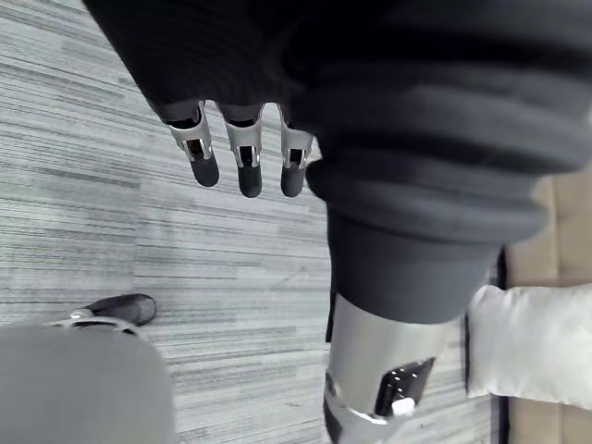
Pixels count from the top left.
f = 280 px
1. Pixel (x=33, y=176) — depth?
approx. 49 cm
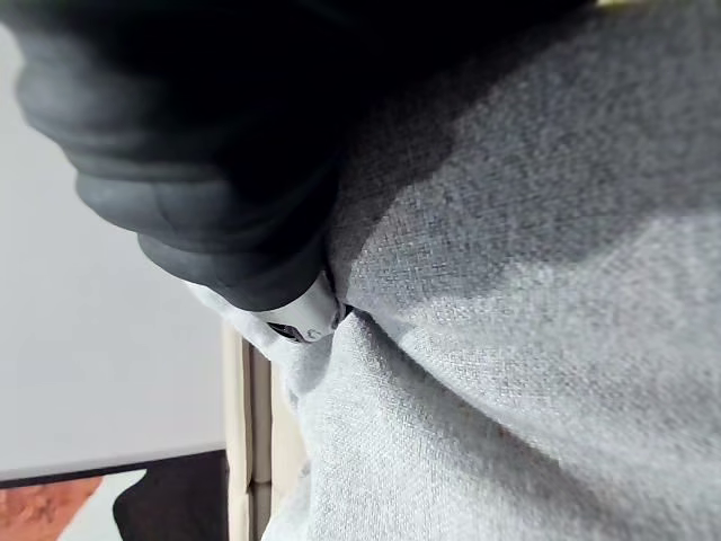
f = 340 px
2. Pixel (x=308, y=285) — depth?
approx. 8 cm
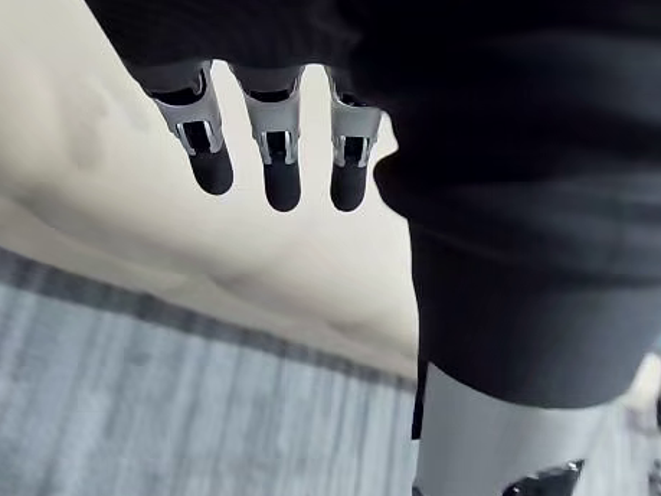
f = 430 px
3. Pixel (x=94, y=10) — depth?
approx. 8 cm
